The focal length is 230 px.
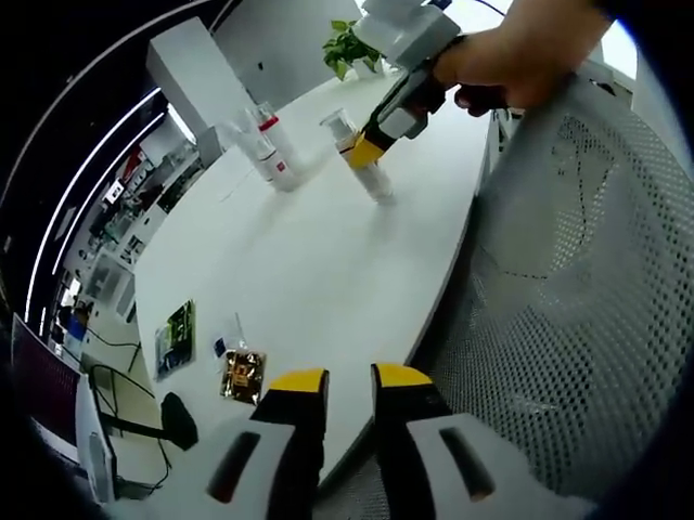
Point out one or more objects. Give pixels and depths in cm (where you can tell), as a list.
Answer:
- green packet (176, 338): 30.0 cm
- gold foil packet (244, 372): 22.3 cm
- potted plant (349, 49)

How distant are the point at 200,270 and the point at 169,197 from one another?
2307 mm

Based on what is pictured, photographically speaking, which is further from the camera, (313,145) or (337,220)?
(313,145)

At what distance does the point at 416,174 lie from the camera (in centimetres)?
30.5

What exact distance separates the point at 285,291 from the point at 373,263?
0.367ft

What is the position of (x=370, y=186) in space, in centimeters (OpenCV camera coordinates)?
(2.4, -8.9, 26.6)

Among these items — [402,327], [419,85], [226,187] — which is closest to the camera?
[419,85]

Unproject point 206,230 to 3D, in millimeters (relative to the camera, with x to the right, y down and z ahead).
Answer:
(-354, -75, 480)

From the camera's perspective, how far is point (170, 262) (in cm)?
48.9

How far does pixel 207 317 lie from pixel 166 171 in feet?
11.979

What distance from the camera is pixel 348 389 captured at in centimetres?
18.0

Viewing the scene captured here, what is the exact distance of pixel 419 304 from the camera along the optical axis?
0.202m

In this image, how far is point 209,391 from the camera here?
22.4 centimetres

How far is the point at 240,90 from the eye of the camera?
2.062 meters

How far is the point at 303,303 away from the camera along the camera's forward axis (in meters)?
0.250

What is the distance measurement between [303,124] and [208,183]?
440 millimetres

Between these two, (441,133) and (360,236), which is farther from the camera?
(441,133)

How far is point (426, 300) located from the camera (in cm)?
20.2
